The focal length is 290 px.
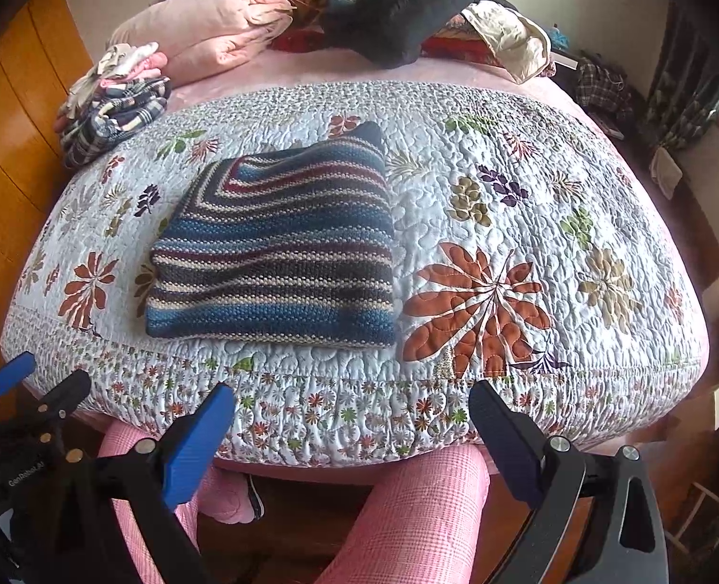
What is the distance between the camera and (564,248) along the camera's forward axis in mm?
312

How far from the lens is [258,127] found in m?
0.47

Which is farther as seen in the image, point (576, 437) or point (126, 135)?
point (126, 135)

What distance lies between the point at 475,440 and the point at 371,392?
112 millimetres

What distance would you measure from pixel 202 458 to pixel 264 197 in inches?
10.90

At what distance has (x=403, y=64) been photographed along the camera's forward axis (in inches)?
22.52

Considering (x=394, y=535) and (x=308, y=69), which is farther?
(x=308, y=69)

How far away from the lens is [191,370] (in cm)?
26.8

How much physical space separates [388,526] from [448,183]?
405 mm

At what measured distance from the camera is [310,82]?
57.4 cm

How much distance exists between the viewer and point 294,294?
257 mm

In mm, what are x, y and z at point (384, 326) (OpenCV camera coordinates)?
(21, 29, 246)

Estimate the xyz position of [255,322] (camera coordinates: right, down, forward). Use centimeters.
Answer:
(-9.4, 2.8, 25.3)

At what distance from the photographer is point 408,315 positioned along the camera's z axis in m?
0.29

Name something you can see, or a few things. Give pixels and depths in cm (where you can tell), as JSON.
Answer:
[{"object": "striped knitted garment", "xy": [274, 255], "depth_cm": 25.9}, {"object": "black garment", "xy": [389, 13]}, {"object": "cream cloth", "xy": [508, 38]}]

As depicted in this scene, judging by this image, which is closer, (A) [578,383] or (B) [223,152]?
(A) [578,383]

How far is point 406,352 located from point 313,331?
0.292 feet

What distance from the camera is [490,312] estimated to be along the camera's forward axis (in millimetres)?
280
